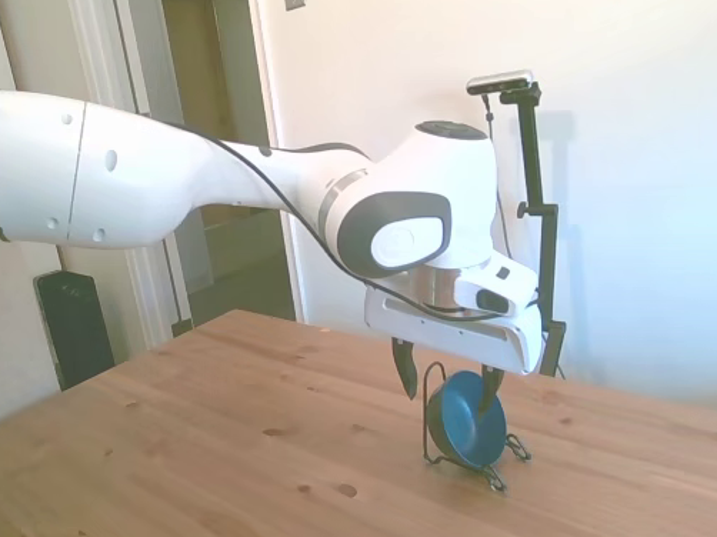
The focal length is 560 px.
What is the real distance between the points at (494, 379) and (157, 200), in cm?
40.9
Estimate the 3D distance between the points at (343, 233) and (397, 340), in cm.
22.8
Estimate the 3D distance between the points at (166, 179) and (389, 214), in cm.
18.5
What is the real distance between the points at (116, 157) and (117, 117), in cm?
3.6
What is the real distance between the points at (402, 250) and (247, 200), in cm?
16.5
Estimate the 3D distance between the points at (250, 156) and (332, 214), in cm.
10.6
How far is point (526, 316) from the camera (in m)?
0.550
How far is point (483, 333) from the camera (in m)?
0.584
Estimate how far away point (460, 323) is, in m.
0.598
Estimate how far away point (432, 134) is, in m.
0.500
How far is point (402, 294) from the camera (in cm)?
62.3
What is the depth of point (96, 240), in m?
0.407
